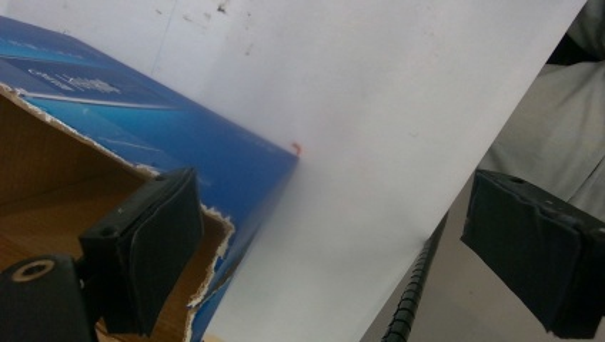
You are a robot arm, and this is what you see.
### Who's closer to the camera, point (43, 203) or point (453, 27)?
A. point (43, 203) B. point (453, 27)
A.

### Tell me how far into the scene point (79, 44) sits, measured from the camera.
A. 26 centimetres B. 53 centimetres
A.

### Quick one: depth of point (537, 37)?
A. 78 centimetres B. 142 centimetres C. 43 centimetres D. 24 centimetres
D.

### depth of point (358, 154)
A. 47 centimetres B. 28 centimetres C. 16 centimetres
B.

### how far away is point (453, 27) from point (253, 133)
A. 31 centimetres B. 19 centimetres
B.

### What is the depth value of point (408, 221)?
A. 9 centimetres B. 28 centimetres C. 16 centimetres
B.

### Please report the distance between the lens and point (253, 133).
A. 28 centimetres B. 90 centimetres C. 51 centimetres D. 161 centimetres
A.

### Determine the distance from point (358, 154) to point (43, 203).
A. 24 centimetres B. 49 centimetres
A.

